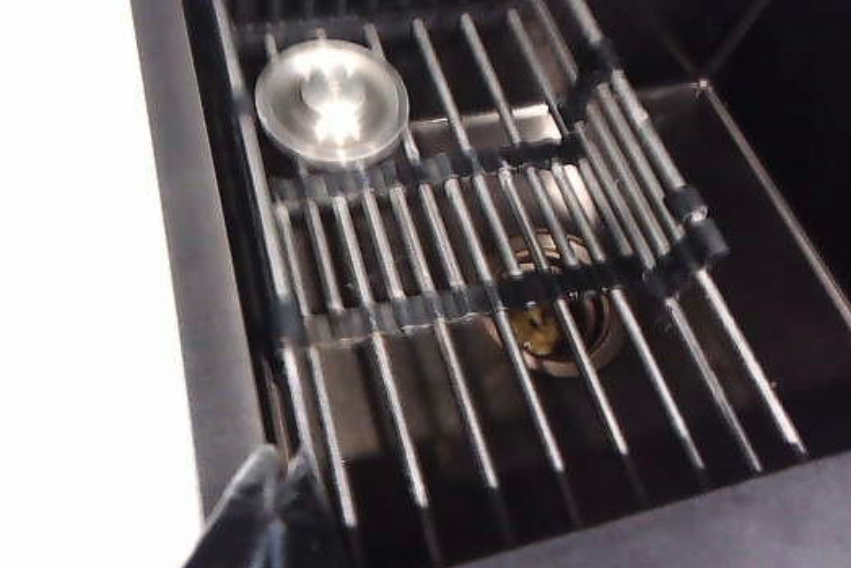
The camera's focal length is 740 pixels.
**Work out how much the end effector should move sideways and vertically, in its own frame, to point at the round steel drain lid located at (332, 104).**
Left by 0.6 centimeters, down by 7.9 centimeters.

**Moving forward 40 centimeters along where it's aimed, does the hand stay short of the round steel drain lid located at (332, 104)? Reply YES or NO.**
NO.

